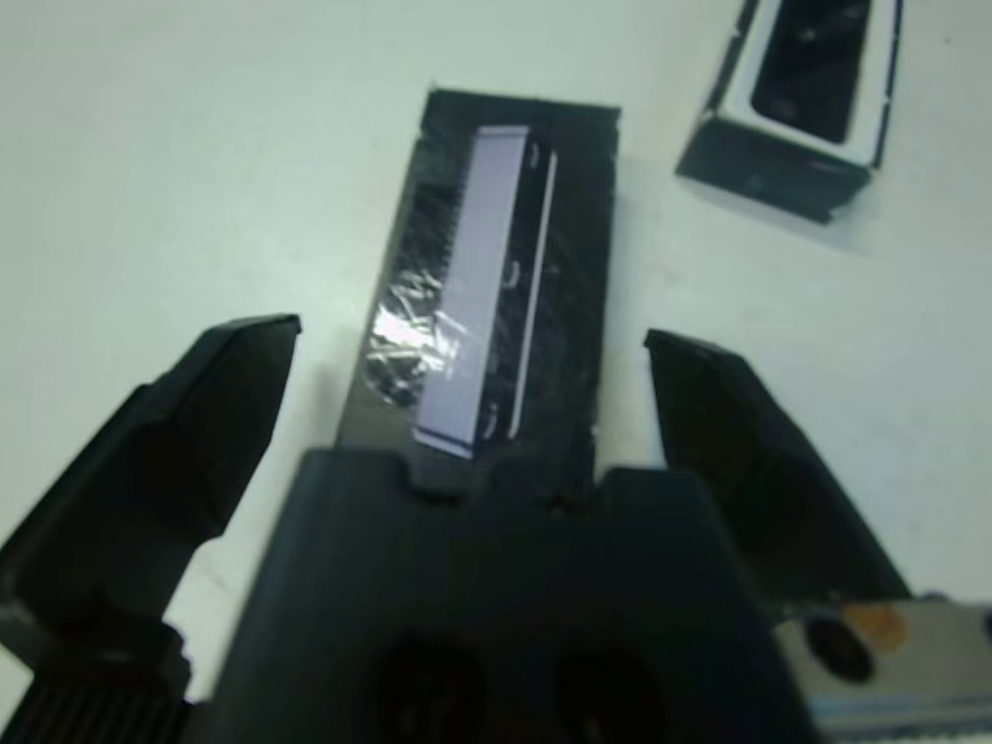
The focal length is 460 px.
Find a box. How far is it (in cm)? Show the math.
Location: (809, 96)
Opposite edges: (724, 65), (886, 121)
Apparent size = sqrt((886 - 724)**2 + (121 - 65)**2) = 171 px
Real size ~ 5.1 cm
Distance = focal length * real size / apparent size = 460 * 5.1 / 171 = 13.7 cm
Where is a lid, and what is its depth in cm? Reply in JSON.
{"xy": [495, 292], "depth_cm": 11.4}
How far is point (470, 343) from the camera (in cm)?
11.0
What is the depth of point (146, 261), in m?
0.141
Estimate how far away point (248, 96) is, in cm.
16.0
